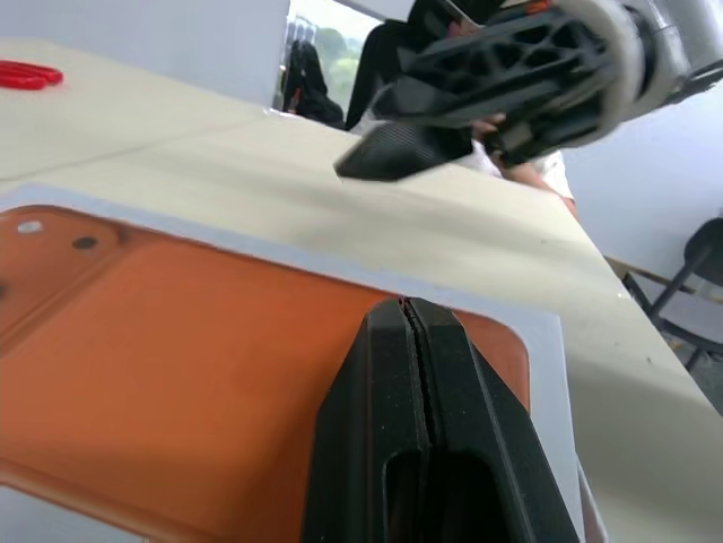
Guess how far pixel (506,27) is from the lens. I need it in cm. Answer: Close to 15.8 cm.
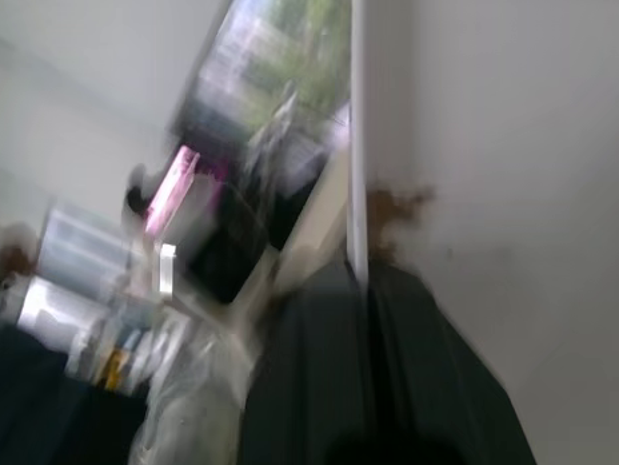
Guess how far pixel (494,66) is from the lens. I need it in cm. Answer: Close to 12.3 cm.
